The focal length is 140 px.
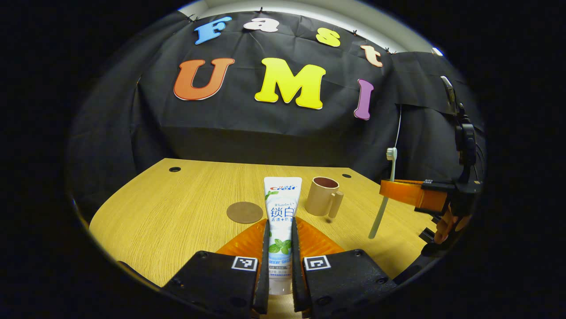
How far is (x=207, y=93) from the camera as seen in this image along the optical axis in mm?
495

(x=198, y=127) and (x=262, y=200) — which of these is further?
(x=198, y=127)

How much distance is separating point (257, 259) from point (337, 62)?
0.924 metres

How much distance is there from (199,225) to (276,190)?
0.212 m

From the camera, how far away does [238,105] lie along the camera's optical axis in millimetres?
554

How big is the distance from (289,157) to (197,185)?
44.1cm

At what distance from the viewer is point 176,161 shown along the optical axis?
529 mm

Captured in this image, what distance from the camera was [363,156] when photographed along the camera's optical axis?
30.76 inches

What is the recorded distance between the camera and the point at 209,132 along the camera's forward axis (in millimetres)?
557

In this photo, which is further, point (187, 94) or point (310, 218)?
point (187, 94)

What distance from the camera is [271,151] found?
0.657m

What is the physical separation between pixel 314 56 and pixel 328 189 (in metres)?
0.741

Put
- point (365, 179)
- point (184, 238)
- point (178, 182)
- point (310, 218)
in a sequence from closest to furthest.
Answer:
point (184, 238)
point (310, 218)
point (178, 182)
point (365, 179)

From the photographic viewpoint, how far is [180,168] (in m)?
0.469

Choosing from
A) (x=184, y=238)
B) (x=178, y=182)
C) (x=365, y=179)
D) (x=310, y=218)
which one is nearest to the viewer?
(x=184, y=238)

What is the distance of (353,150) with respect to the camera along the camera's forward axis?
751mm

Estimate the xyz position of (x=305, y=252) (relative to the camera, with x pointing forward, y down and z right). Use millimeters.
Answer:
(78, 71, 18)

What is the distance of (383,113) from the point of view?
70.4 cm

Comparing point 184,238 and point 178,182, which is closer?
point 184,238

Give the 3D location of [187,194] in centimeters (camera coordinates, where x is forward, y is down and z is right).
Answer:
(32.4, 10.3, -25.9)

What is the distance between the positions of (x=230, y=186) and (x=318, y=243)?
38.2 centimetres

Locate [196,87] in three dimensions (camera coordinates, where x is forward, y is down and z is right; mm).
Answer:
(471, -378, -375)

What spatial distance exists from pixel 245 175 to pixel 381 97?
0.975 metres
